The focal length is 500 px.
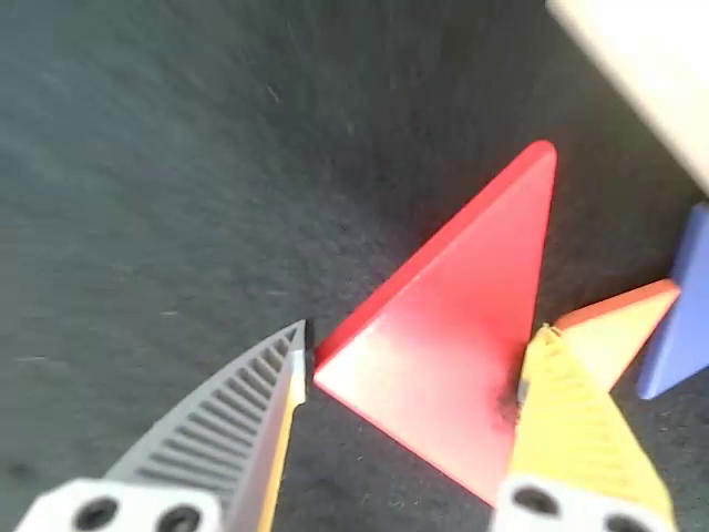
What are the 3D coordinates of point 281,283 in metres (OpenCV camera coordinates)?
(-0.021, 0.008, 0.172)

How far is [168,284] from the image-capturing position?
0.573ft

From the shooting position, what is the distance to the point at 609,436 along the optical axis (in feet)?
0.289

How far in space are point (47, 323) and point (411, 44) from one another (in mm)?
152

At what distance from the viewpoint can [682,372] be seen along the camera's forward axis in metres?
0.168

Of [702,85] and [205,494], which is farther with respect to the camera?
[702,85]

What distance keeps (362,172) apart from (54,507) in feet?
0.374

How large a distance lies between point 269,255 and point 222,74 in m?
0.057

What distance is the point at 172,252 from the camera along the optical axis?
16.9cm

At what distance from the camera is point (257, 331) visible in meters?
0.181

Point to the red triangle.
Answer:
[454, 323]

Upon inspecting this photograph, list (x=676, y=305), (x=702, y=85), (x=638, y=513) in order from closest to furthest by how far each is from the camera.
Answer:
(x=638, y=513) < (x=702, y=85) < (x=676, y=305)

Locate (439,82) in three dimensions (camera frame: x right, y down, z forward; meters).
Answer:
(0.027, -0.049, 0.141)

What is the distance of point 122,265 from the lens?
0.172 m

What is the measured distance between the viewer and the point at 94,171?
15.7cm

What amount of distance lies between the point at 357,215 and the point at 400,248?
18 mm

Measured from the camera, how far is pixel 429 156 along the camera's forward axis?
0.495ft

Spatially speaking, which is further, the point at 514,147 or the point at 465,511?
the point at 465,511
